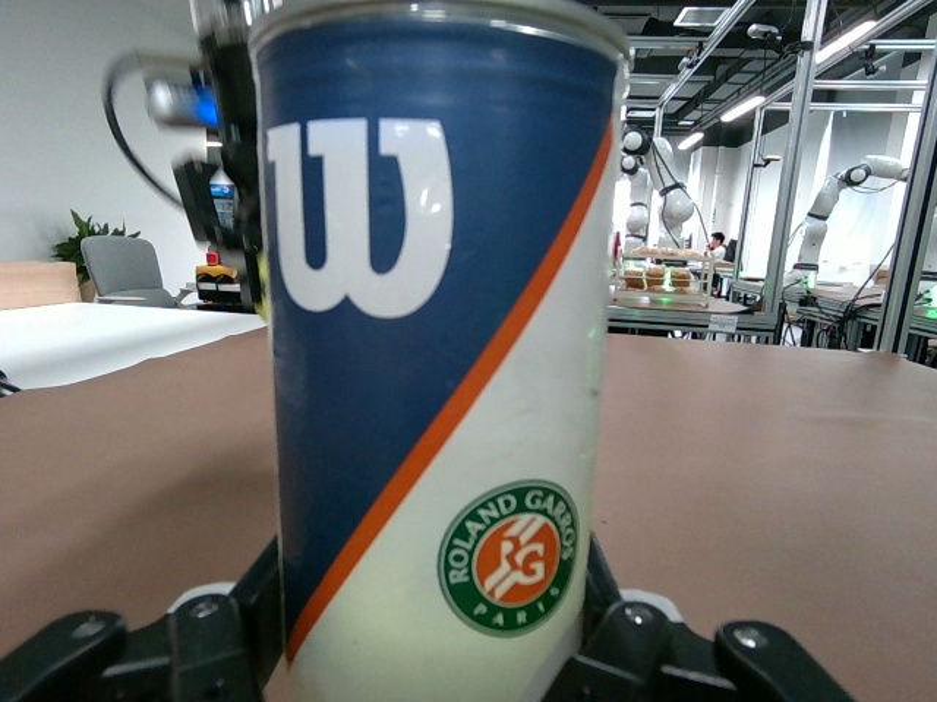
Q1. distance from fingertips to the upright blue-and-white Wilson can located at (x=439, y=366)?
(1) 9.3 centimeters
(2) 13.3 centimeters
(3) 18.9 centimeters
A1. 1

